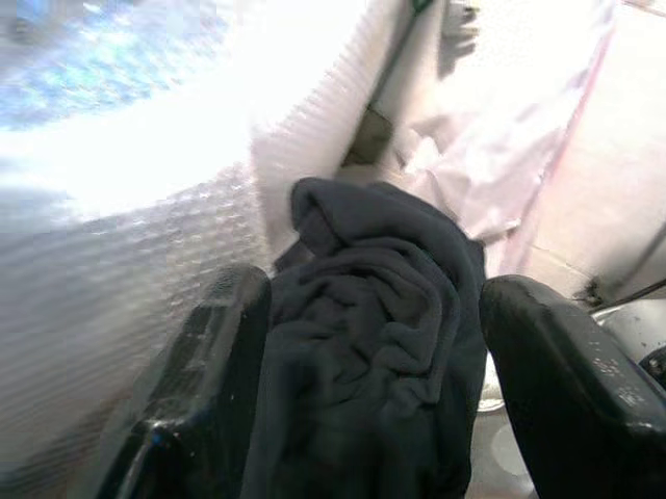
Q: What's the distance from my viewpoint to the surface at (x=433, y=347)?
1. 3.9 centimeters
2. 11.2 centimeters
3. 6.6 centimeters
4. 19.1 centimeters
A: 4
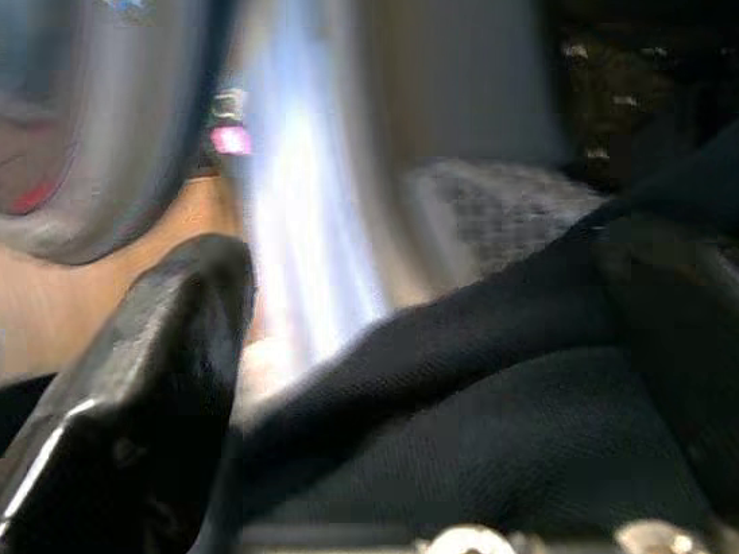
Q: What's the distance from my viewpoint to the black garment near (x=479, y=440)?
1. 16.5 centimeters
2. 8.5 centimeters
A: 2
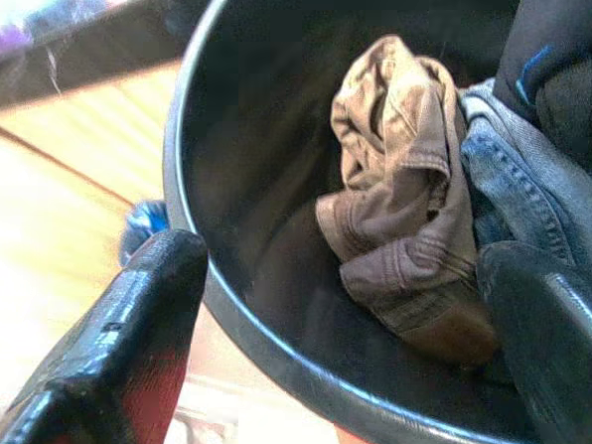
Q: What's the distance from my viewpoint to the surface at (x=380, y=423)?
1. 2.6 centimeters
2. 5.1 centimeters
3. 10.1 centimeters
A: 3
